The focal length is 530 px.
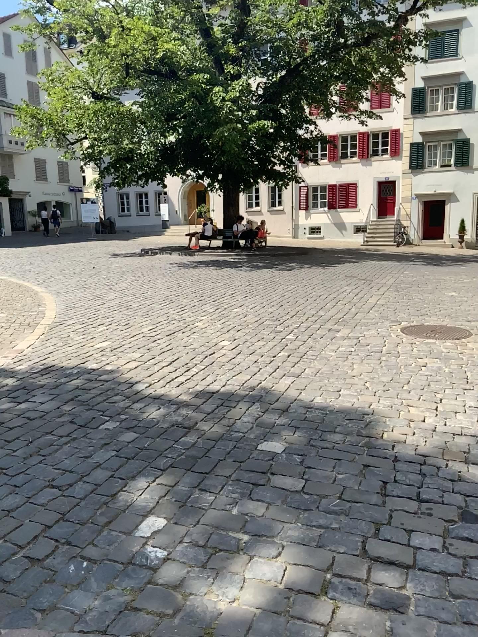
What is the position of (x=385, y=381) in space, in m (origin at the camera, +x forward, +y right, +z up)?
(4.50, 1.24, -0.54)

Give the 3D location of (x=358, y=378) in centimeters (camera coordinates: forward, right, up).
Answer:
(457, 102, -53)

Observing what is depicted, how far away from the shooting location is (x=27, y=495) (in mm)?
2834

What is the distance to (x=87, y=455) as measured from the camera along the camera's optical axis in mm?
3273

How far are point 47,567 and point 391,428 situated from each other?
2.30 metres

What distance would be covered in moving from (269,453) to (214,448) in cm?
35

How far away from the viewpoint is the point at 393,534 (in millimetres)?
2424

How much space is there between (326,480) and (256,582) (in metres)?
0.90

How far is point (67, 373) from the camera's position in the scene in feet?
16.1

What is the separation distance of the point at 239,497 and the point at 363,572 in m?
0.78

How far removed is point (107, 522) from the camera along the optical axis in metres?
2.58

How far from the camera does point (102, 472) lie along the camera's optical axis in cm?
306

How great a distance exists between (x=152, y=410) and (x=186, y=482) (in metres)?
1.15

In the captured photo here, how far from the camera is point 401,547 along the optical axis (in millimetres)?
2338

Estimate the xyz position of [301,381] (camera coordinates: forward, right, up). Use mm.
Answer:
(4566, 527, -551)

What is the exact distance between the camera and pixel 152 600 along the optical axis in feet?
6.74

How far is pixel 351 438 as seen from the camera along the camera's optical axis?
3465 millimetres
